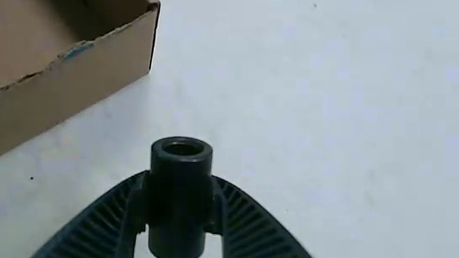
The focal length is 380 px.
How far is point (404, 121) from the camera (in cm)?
21.9
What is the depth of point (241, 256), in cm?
9.2
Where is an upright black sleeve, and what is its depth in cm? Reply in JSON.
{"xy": [181, 164], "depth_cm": 11.6}
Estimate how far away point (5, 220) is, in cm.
16.9
